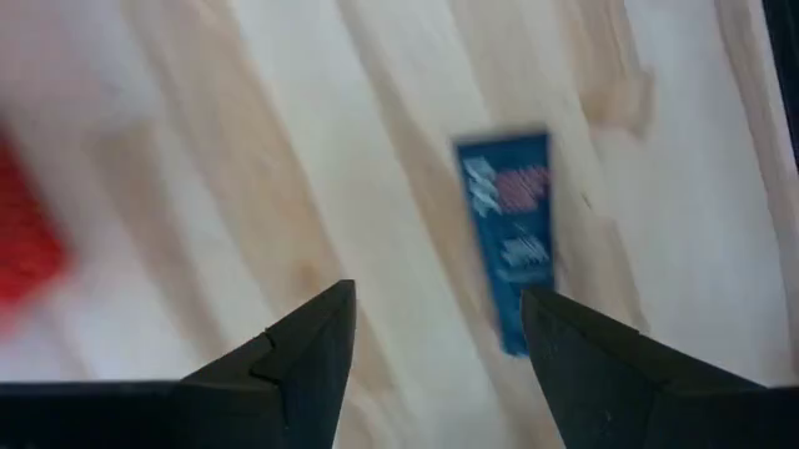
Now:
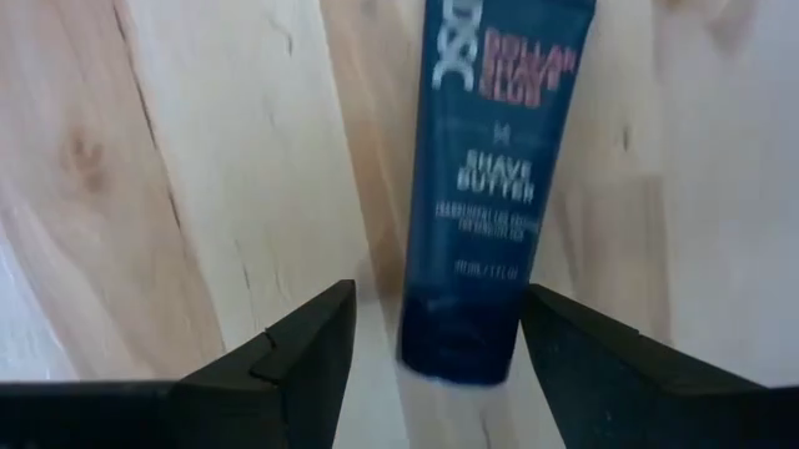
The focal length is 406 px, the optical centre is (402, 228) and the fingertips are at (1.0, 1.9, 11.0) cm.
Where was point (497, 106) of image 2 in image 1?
[516, 216]
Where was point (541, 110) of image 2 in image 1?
[538, 209]
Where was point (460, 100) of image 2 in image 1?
[497, 219]
